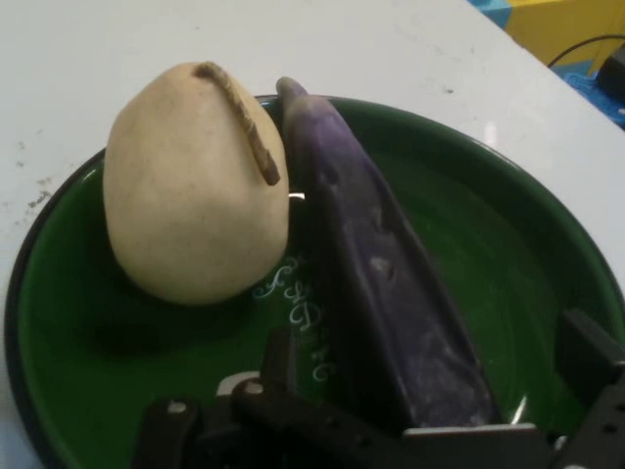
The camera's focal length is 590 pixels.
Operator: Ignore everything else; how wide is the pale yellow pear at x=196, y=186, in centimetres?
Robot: About 6.2 centimetres.
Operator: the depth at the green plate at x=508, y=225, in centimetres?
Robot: About 26.8 centimetres.
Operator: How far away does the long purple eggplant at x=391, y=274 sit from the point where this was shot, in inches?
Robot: About 8.3 inches.
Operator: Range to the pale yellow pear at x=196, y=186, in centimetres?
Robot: About 18.6 centimetres.
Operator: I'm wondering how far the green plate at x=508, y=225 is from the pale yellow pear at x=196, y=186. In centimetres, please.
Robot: About 15.0 centimetres.
